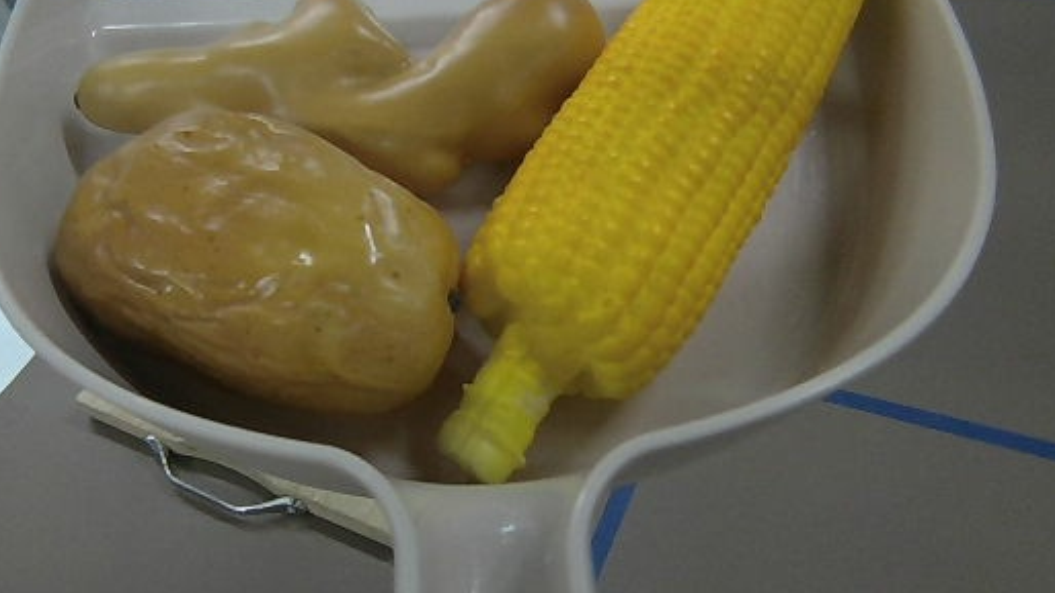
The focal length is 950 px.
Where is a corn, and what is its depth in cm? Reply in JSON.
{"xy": [602, 253], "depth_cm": 16.1}
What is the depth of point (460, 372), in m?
0.182
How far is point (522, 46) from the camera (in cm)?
19.3
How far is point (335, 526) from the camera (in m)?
0.502
